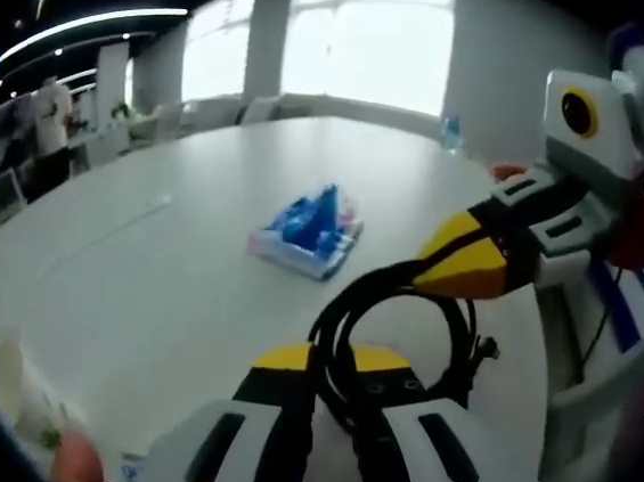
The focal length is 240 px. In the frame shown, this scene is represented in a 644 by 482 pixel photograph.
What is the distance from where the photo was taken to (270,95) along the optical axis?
2448 mm

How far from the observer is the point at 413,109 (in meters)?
1.821

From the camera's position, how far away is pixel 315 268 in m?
0.239

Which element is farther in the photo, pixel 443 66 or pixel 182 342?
pixel 443 66

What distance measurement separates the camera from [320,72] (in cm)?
207.4

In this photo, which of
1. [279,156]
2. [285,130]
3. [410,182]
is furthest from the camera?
[285,130]

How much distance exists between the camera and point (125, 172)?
48.4cm

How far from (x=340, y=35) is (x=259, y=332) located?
2.644 metres

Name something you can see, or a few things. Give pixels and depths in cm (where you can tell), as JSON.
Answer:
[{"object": "blurred white paper cup", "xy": [23, 402]}, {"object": "coiled black rubber cable", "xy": [399, 337]}, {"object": "white round table", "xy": [148, 271], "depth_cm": 21.7}, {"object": "blue-and-white soft plastic packet", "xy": [302, 229], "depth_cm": 25.2}]

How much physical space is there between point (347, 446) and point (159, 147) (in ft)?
3.250

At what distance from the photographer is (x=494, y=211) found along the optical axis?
10.8cm

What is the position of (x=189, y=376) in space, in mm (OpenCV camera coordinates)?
(-97, 99, 137)

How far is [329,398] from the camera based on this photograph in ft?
0.332

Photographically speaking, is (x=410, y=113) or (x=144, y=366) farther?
(x=410, y=113)

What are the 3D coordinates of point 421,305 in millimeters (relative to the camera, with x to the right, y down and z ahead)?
(98, 64, 219)

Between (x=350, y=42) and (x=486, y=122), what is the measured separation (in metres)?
1.465

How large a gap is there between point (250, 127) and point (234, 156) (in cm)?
58.1

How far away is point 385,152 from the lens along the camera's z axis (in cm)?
78.6
